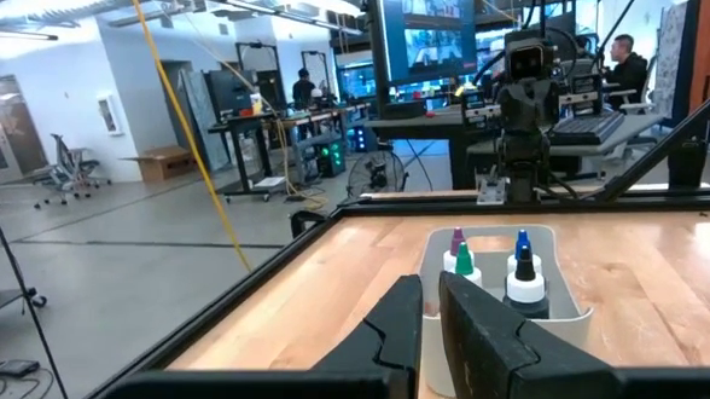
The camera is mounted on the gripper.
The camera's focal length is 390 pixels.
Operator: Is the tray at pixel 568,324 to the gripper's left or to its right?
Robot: Confirmed: right.
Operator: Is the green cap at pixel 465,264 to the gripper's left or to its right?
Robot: Confirmed: right.
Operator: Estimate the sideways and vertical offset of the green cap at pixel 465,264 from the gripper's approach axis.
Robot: Shift 4.9 centimeters to the right and 8.5 centimeters down.
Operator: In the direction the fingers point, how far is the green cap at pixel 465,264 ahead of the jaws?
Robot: Something like 17.8 centimeters.
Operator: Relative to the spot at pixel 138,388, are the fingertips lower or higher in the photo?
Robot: The fingertips are higher in the photo.
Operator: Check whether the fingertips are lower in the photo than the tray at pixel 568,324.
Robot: No.
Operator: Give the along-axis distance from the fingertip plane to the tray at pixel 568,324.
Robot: Around 13.2 centimeters to go.
